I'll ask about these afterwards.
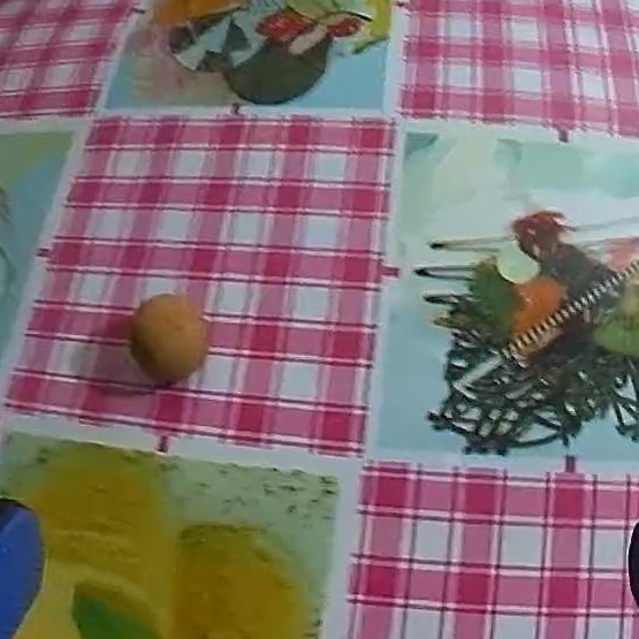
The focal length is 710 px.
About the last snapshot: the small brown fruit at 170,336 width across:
0.024 m
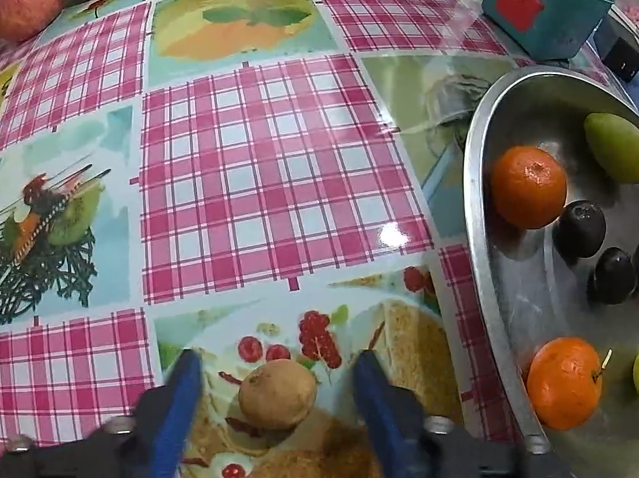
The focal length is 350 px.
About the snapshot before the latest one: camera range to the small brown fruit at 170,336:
0.205 m
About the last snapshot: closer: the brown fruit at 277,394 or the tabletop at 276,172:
The brown fruit
